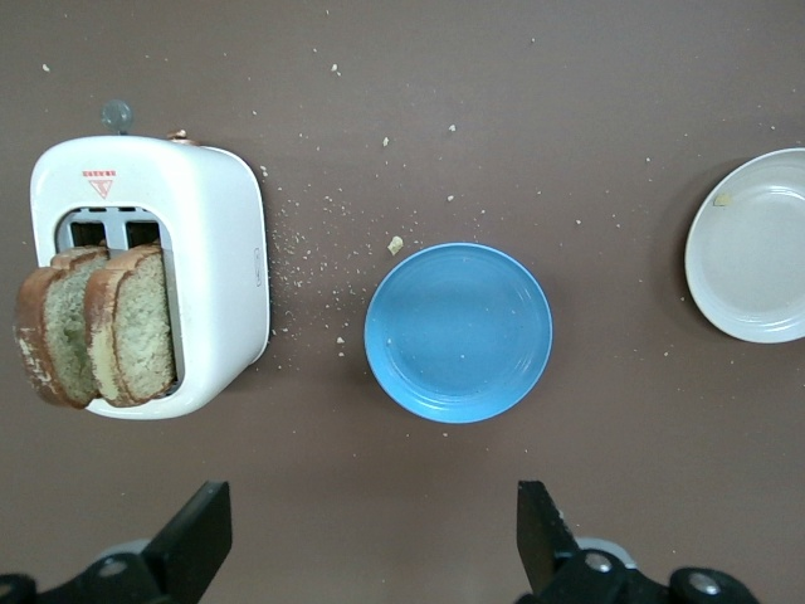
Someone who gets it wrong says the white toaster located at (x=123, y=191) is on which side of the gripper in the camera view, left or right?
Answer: Right.
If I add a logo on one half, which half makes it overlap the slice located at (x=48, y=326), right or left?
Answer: Left.
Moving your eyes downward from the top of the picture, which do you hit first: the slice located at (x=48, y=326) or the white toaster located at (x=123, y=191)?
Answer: The white toaster.
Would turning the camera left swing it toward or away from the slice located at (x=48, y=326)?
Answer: Toward.
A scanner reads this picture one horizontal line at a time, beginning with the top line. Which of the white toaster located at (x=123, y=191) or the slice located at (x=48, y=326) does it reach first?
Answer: The white toaster.
